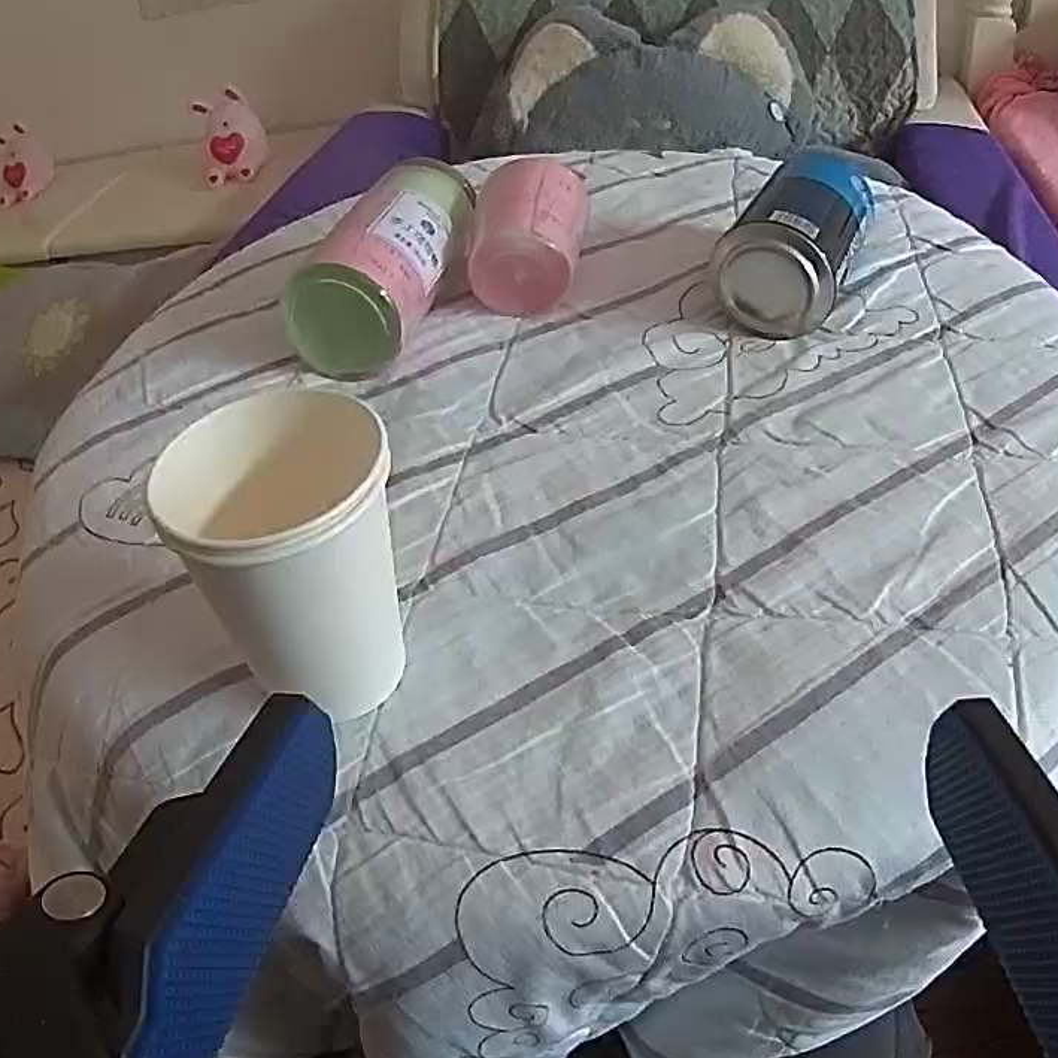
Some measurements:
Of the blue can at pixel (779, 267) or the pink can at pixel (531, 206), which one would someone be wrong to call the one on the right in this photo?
The pink can
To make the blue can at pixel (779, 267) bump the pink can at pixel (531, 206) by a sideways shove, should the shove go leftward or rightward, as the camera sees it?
Leftward
